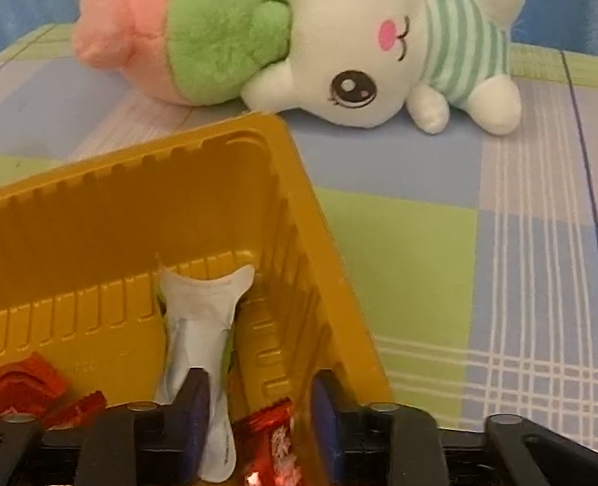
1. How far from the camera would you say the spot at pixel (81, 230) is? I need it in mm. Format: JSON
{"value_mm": 277}
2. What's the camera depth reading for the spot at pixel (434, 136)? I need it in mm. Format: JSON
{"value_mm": 368}
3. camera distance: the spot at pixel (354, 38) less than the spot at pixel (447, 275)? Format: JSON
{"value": false}
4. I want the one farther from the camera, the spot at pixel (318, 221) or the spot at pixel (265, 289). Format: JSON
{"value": "spot at pixel (265, 289)"}
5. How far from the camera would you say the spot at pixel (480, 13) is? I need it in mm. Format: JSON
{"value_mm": 343}
